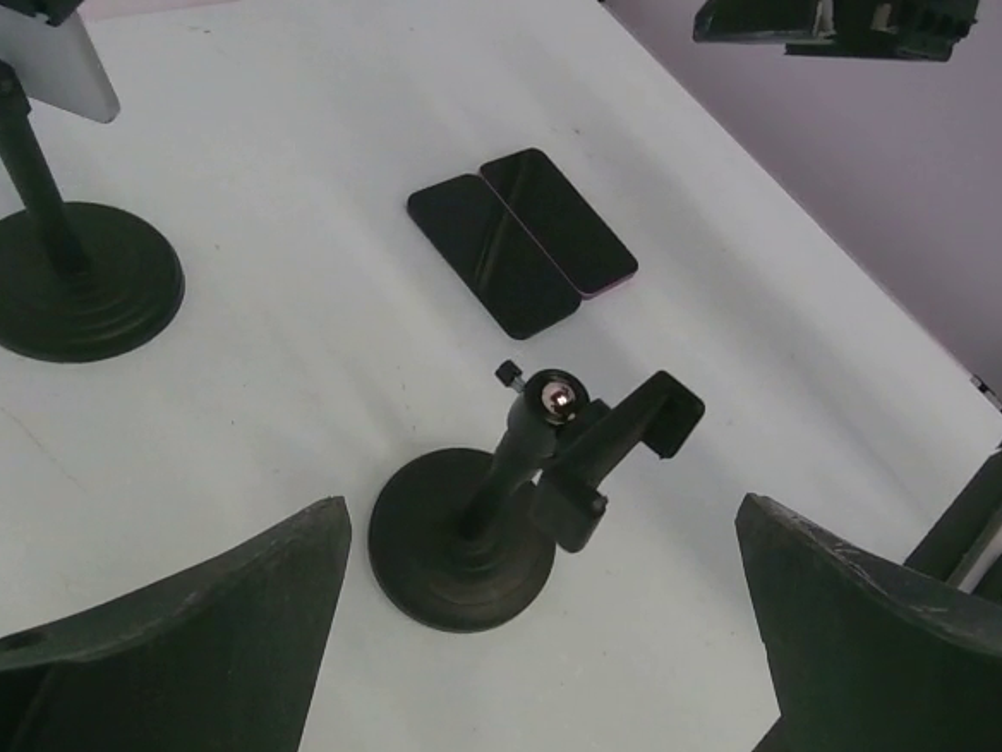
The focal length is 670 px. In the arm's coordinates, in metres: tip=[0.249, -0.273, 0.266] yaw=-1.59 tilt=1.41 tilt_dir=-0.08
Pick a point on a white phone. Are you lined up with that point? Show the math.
White phone: pixel (54, 59)
Where the gripper would land if it went straight down: (402, 678)
Error right in the image ≈ -0.189 m
Error up in the image ≈ 0.217 m
Image right, in the arm's axes = (cos(yaw), sin(yaw)) = (cos(-1.59), sin(-1.59)) = (-0.019, -1.000)
Image up, in the arm's axes = (-sin(yaw), cos(yaw)) = (1.000, -0.019)
Move = error right · image right + error up · image up = -0.189 · (-0.019, -1.000) + 0.217 · (1.000, -0.019) = (0.221, 0.185) m
New position = tip + move = (0.249, -0.273) + (0.221, 0.185) = (0.470, -0.088) m
Distance to move = √(0.221² + 0.185²) = 0.288 m
Lined up (within 0.02 m)? 0.288 ≥ 0.02, so no
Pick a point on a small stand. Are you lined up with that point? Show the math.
Small stand: pixel (465, 533)
Where the gripper would land if it went straight down: (402, 678)
Error right in the image ≈ 0.026 m
Error up in the image ≈ 0.078 m
Image right, in the arm's axes = (cos(yaw), sin(yaw)) = (cos(-1.59), sin(-1.59)) = (-0.019, -1.000)
Image up, in the arm's axes = (-sin(yaw), cos(yaw)) = (1.000, -0.019)
Move = error right · image right + error up · image up = 0.026 · (-0.019, -1.000) + 0.078 · (1.000, -0.019) = (0.078, -0.027) m
New position = tip + move = (0.249, -0.273) + (0.078, -0.027) = (0.327, -0.300) m
Distance to move = √(0.078² + (-0.027)²) = 0.083 m
Lined up (within 0.02 m)? 0.083 ≥ 0.02, so no
